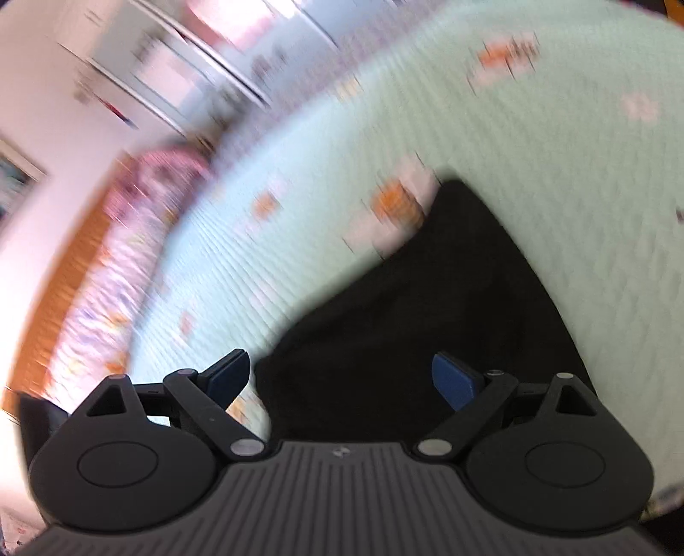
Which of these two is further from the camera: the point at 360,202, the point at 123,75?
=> the point at 123,75
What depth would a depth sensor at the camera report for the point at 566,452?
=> 1.8 in
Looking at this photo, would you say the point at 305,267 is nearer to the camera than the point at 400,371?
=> no
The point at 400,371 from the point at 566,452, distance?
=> 7.6 in
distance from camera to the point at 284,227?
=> 22.3 in
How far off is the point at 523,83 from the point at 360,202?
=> 11.7 in
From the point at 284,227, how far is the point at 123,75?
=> 107.4 in
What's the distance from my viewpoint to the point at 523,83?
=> 12.7 in
